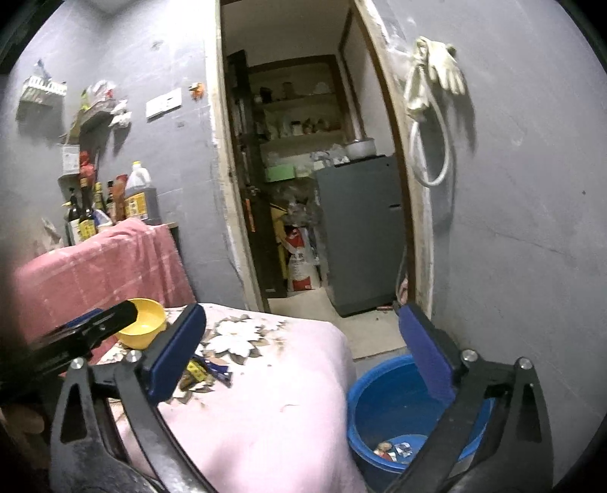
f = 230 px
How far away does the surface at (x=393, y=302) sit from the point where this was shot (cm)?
128.1cm
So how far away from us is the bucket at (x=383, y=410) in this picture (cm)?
38.6cm
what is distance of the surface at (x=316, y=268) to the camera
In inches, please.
71.7in
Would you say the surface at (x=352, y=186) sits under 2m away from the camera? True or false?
true
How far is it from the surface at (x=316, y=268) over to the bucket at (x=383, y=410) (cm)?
144.4cm
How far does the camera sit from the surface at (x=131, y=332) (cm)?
40.7cm
